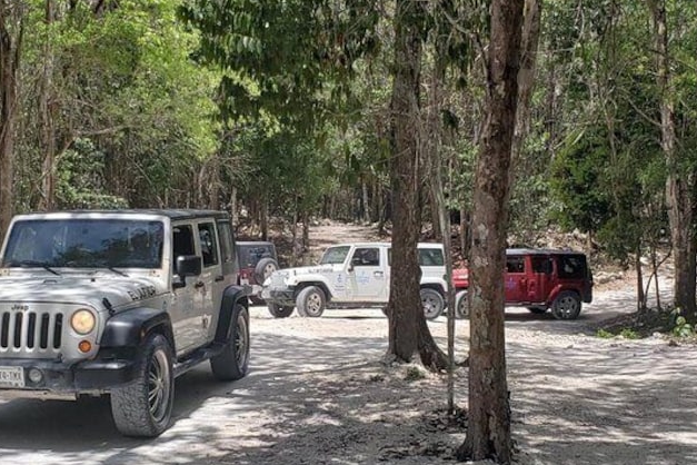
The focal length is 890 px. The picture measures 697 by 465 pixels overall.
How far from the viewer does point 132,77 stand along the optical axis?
21.4 metres

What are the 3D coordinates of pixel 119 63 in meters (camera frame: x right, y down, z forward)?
(-4.46, -3.28, 17.34)

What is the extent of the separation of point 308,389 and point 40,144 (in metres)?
16.0

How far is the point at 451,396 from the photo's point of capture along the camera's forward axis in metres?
7.85

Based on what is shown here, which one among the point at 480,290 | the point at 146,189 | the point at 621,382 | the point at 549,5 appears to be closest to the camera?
the point at 480,290

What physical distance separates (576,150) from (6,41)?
13200mm

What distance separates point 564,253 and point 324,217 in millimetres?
46800

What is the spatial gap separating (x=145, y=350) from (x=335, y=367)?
15.7 ft

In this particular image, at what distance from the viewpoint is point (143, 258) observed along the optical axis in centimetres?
834

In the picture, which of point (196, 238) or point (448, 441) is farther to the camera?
point (196, 238)

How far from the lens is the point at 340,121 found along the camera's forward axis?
9.17m

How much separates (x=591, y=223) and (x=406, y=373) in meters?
13.3

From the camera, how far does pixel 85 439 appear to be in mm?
7438

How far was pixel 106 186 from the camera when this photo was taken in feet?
105

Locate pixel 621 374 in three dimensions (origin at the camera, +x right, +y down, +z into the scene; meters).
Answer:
(3.61, 1.87, 11.70)

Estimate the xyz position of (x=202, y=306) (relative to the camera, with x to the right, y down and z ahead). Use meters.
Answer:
(-1.53, 0.78, 9.30)

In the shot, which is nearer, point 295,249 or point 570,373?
point 570,373

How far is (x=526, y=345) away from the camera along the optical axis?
638 inches

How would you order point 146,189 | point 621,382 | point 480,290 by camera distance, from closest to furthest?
point 480,290 < point 621,382 < point 146,189

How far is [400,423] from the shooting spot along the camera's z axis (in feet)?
26.4

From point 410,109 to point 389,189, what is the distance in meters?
1.61

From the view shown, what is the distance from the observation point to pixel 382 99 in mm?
12762

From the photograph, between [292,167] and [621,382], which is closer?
[621,382]
